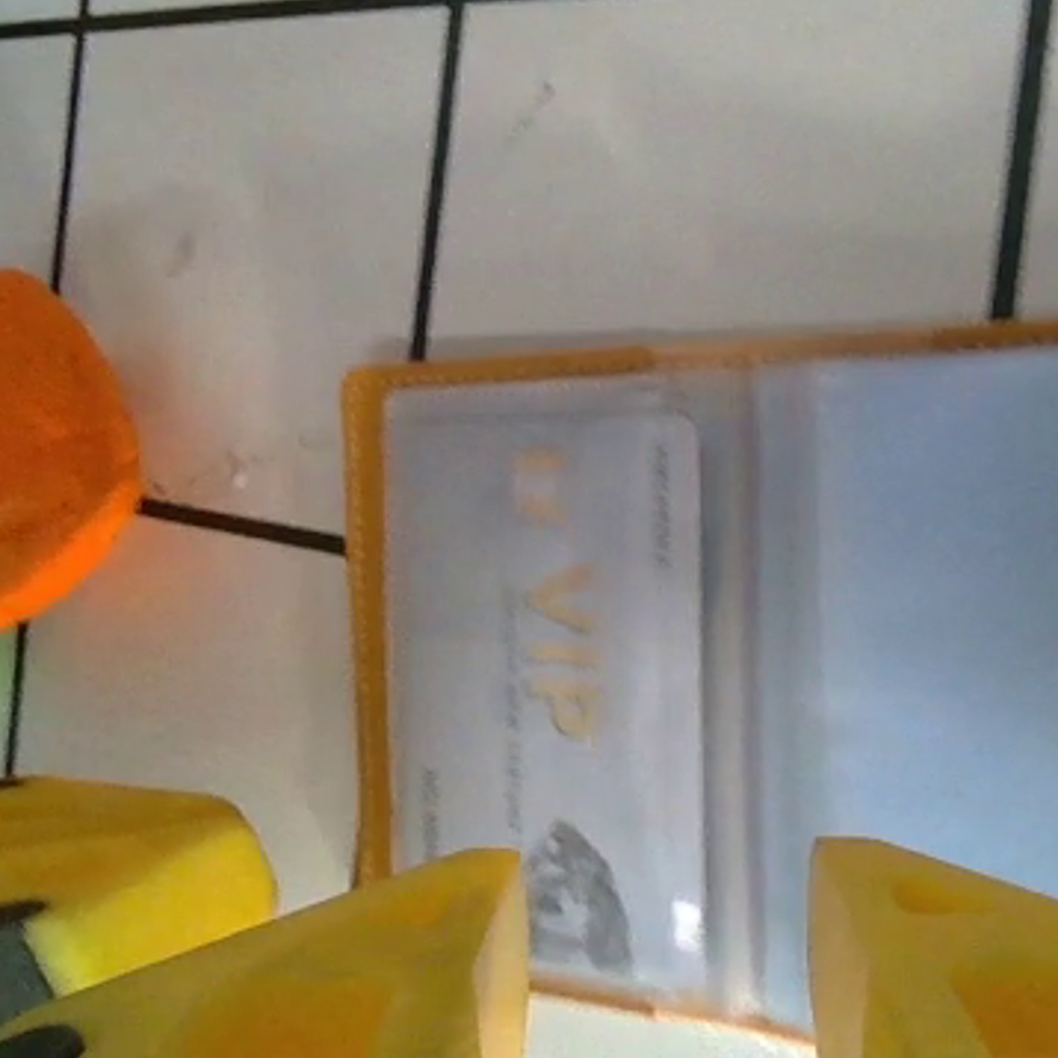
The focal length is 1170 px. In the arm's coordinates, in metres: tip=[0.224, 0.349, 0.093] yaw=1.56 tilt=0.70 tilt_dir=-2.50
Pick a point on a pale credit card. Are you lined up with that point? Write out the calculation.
Pale credit card: pixel (542, 527)
Where the gripper would land, going straight down: (910, 764)
Gap right in the picture: about -0.057 m
Gap up in the picture: about 0.033 m
Picture right, in the arm's axes = (cos(yaw), sin(yaw)) = (cos(1.56), sin(1.56)) = (0.011, 1.000)
Picture up, in the arm's axes = (-sin(yaw), cos(yaw)) = (-1.000, 0.011)
Move = gap right * picture right + gap up * picture up = -0.057 * (0.011, 1.000) + 0.033 * (-1.000, 0.011) = (-0.034, -0.057) m
New position = tip + move = (0.224, 0.349) + (-0.034, -0.057) = (0.190, 0.292) m
Distance to move = sqrt((-0.034)^2 + (-0.057)^2) = 0.066 m
Lined up (within 0.02 m)? 0.066 >= 0.02, so no
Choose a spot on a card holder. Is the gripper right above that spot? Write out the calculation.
Card holder: pixel (1056, 613)
Where the gripper would land, going straight down: (910, 764)
Gap right in the picture: about 0.020 m
Gap up in the picture: about 0.020 m
Picture right, in the arm's axes = (cos(yaw), sin(yaw)) = (cos(1.56), sin(1.56)) = (0.011, 1.000)
Picture up, in the arm's axes = (-sin(yaw), cos(yaw)) = (-1.000, 0.011)
Move = gap right * picture right + gap up * picture up = 0.020 * (0.011, 1.000) + 0.020 * (-1.000, 0.011) = (-0.020, 0.020) m
New position = tip + move = (0.224, 0.349) + (-0.020, 0.020) = (0.204, 0.369) m
Distance to move = sqrt((-0.020)^2 + 0.020^2) = 0.028 m
Lined up (within 0.02 m)? 0.028 >= 0.02, so no
